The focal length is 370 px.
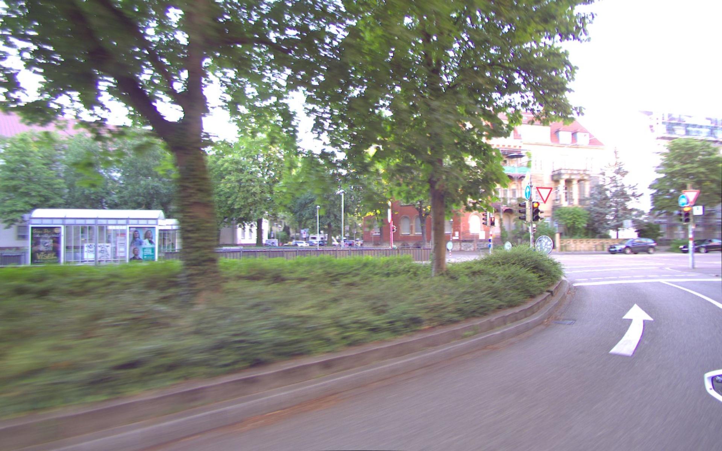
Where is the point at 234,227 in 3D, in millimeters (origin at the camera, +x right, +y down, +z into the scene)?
(-20153, -157, 57567)

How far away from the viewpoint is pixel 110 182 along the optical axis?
35537 mm

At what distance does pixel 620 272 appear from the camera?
15066 mm

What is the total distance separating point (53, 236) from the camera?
17.0m

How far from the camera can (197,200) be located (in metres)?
5.84

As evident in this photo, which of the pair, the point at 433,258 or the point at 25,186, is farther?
the point at 25,186

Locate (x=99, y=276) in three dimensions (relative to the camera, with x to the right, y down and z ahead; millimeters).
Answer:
(-4685, 827, 6558)

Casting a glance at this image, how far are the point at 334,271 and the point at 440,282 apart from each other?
8.12ft

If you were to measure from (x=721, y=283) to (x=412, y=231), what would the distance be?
40017mm

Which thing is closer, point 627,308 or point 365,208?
point 365,208

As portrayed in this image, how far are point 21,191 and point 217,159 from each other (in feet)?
55.8

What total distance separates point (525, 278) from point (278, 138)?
22.6 ft

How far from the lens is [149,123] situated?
5700mm

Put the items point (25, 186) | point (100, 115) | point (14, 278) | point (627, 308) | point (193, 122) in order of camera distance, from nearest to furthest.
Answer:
1. point (193, 122)
2. point (14, 278)
3. point (100, 115)
4. point (627, 308)
5. point (25, 186)

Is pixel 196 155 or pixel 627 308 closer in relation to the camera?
pixel 196 155

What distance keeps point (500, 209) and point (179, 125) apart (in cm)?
4713

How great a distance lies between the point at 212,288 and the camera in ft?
19.4

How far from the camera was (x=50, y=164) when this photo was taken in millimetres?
41873

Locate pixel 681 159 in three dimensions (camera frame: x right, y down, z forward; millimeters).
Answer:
(36381, -7572, 42364)

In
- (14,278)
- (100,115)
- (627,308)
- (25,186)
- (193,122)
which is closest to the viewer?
(193,122)

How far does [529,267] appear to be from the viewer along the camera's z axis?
1004 centimetres

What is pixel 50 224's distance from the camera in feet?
55.8

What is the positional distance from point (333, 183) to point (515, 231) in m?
42.7
